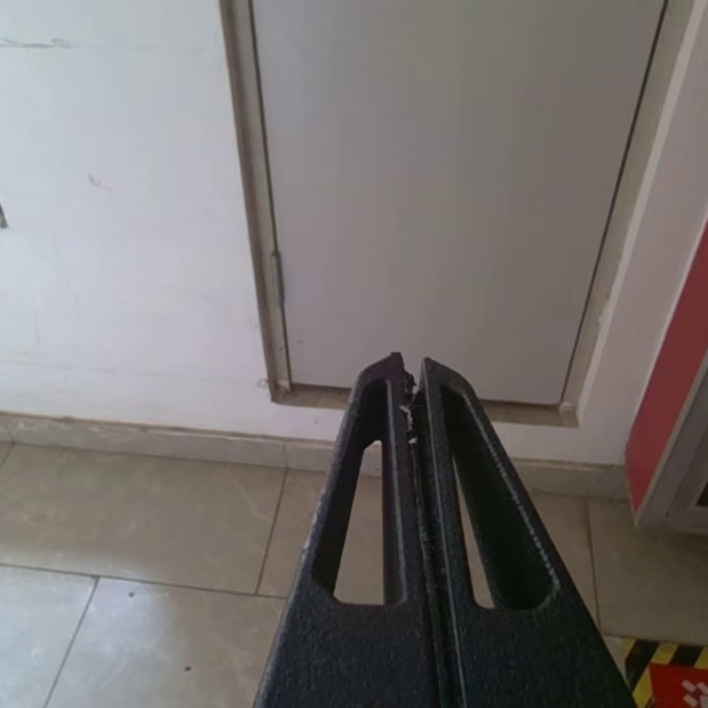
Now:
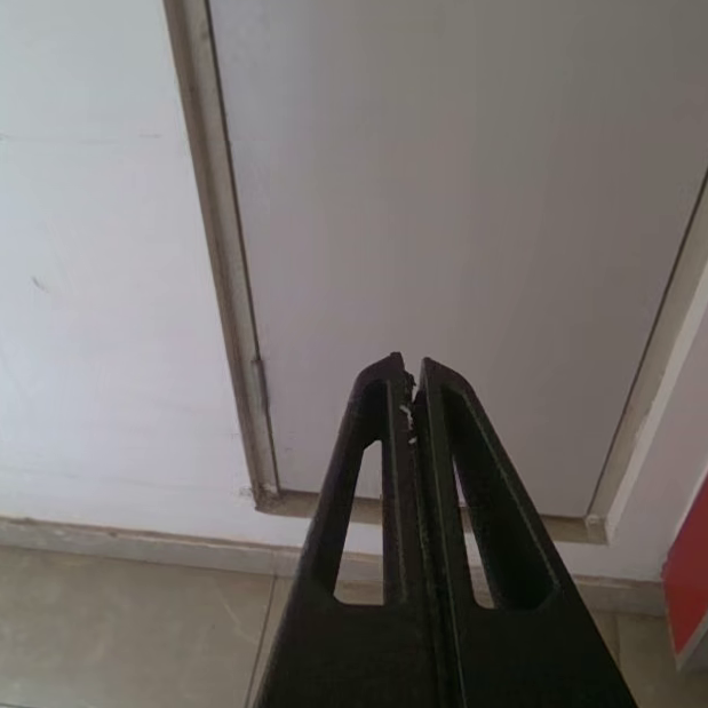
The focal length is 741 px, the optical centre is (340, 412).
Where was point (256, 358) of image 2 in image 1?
[274, 251]
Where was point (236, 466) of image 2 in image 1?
[254, 357]
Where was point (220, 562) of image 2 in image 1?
[237, 456]
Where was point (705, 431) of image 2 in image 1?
[655, 310]
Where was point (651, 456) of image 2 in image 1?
[611, 337]
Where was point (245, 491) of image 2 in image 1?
[262, 382]
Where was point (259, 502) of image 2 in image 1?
[273, 394]
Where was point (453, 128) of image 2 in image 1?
[441, 37]
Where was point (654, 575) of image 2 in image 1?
[619, 458]
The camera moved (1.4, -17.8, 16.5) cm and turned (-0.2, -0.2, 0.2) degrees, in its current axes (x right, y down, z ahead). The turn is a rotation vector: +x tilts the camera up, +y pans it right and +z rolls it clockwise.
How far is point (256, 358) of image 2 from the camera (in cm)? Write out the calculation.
Match in image 1: (274, 251)
Lens distortion: small
With the camera's turn undone = (274, 251) rotated by (0.2, 0.2, -0.2) degrees = (276, 249)
Disparity in y = 249 - 358 = -109 px
Pixels from centre = 249 - 412 = -163 px
Depth = (focal length * move down - pixels from centre * move ahead) / disparity = (741 * (-17.8) - (-163) * 16.5) / (-109) = (-13189.8 - (-2689.5)) / (-109) = -10500.3 / (-109) = 96.3 cm
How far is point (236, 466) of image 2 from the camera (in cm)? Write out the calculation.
Match in image 1: (254, 357)
Lens distortion: small
With the camera's turn undone = (254, 357) rotated by (0.2, 0.2, -0.2) degrees = (256, 355)
Disparity in y = 355 - 466 = -111 px
Pixels from centre = 355 - 412 = -57 px
Depth = (focal length * move down - pixels from centre * move ahead) / disparity = (741 * (-17.8) - (-57) * 16.5) / (-111) = (-13189.8 - (-940.5)) / (-111) = -12249.3 / (-111) = 110.4 cm
